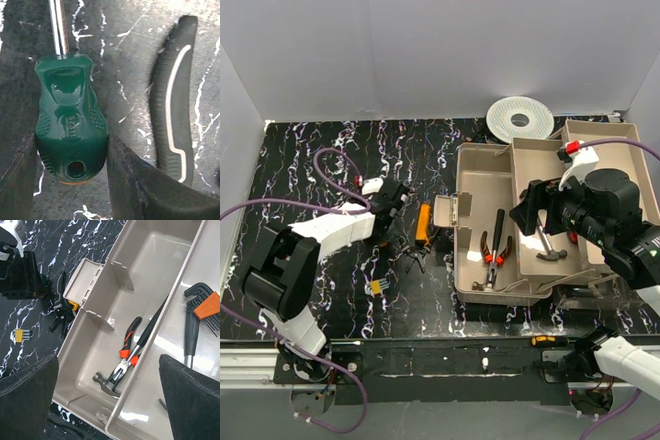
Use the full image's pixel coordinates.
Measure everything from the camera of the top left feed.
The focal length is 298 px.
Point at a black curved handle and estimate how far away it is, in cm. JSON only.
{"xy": [174, 101], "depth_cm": 14.4}
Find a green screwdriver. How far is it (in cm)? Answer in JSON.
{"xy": [68, 101], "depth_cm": 12.7}
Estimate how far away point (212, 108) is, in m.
0.153
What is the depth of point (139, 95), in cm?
15.2
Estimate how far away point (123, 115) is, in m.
0.156
